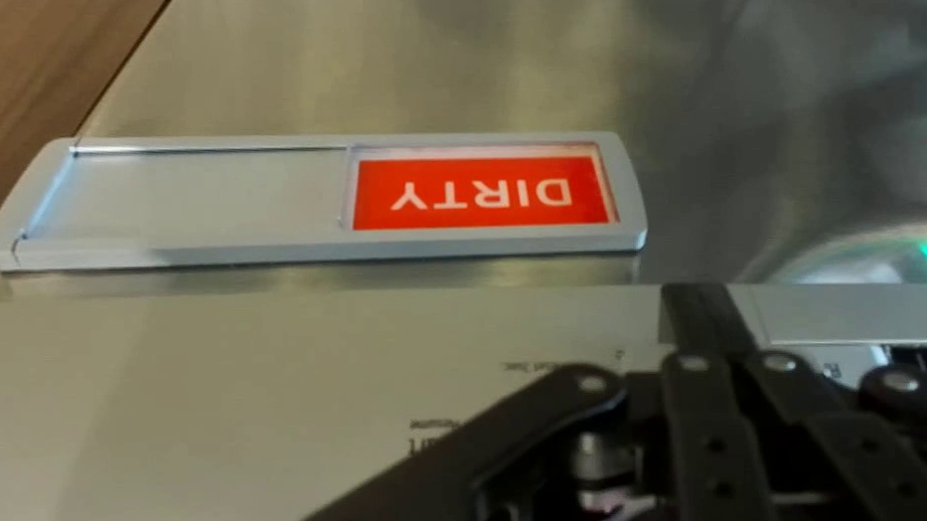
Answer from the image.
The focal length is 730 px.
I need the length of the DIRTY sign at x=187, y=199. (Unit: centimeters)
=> It measures roughly 17.8 centimeters.
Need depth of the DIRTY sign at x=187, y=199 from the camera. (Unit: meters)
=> Estimated at 0.209 meters.
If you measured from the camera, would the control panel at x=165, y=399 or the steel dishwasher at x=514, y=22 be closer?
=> The nearer one is the control panel.
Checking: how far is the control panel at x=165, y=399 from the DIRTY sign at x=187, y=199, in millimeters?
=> About 69 millimeters, straight-line.
